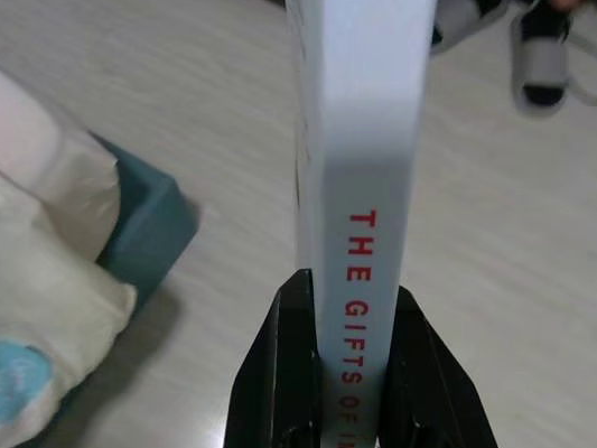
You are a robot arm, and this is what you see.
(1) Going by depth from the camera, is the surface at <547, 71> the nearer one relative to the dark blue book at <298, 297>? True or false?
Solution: Dark blue book not visible
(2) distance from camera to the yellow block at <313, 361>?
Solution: Yellow block not visible
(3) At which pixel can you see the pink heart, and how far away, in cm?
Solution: Not in frame
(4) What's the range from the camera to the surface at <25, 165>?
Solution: 38.8 cm
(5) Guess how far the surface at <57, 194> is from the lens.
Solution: 39.5 cm
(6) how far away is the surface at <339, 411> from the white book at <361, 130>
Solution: 4.7 cm
